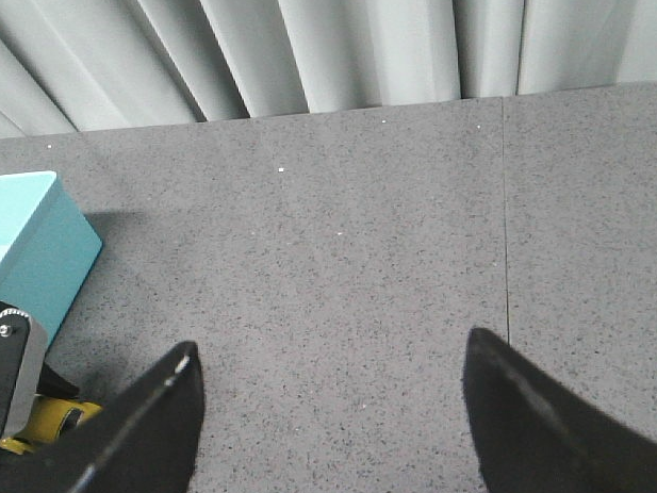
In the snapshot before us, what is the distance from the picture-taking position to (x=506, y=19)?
0.513m

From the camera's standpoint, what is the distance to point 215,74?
662 millimetres

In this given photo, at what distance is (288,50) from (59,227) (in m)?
0.330

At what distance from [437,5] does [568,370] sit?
35.6 centimetres

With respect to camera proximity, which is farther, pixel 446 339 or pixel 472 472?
pixel 446 339

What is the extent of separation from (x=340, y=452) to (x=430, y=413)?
7.0cm

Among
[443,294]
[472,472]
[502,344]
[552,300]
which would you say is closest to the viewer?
[502,344]

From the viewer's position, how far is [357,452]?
377 mm

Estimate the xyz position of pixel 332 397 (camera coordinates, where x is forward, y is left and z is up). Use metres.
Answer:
(0.406, -0.003, -0.115)

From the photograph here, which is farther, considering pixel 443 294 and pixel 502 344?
pixel 443 294

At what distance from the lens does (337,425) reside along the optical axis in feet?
1.286

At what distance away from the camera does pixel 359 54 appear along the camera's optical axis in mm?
610

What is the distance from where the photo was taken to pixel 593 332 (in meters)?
0.389

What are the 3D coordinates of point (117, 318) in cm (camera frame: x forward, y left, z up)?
(50.8, 20.2, -6.9)

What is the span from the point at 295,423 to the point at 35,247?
286 millimetres

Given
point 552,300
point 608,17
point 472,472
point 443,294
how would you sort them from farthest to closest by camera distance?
1. point 608,17
2. point 443,294
3. point 552,300
4. point 472,472

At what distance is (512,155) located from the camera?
518 millimetres

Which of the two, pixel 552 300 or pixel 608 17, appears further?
pixel 608 17

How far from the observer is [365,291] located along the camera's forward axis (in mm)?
460

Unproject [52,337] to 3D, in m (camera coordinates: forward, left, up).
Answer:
(0.505, 0.262, -0.086)

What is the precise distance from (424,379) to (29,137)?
0.682 metres

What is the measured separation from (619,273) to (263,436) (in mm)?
302

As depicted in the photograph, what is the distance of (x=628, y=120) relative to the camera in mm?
510
